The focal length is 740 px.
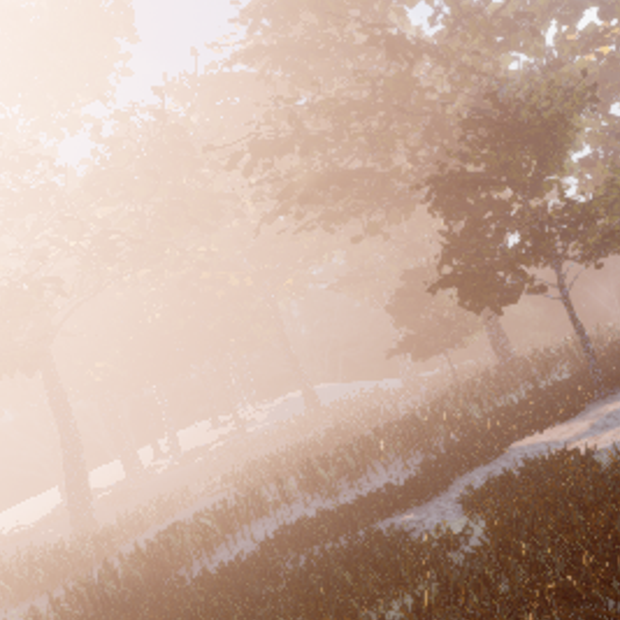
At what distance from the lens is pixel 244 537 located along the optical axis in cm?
2263

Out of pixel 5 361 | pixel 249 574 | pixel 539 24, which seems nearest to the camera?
pixel 249 574

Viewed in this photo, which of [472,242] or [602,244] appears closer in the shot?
[602,244]

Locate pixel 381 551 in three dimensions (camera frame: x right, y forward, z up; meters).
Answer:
(1.35, 13.25, -4.06)

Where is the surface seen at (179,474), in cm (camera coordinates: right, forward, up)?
(-953, 6272, -1249)

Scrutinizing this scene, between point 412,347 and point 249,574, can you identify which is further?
point 412,347

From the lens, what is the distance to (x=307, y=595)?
39.7 feet

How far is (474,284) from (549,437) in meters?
4.43

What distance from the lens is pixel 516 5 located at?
34.6 m

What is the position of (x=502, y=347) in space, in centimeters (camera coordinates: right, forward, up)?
(981, 3656, -176)

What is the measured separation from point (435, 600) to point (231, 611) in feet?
15.1

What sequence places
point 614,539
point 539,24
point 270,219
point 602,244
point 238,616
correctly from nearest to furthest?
point 614,539
point 238,616
point 602,244
point 539,24
point 270,219

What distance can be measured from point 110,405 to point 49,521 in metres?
17.5

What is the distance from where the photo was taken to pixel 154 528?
136 ft

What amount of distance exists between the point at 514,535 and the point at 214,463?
166 ft

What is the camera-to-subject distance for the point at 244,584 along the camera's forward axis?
610 inches

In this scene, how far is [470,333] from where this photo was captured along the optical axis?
42214 millimetres

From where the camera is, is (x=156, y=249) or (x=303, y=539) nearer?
(x=303, y=539)

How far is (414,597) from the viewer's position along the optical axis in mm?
9488

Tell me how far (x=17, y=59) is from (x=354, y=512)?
4144 cm

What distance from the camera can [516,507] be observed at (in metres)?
11.2

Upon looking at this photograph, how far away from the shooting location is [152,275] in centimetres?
5567

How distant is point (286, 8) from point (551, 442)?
86.2 ft
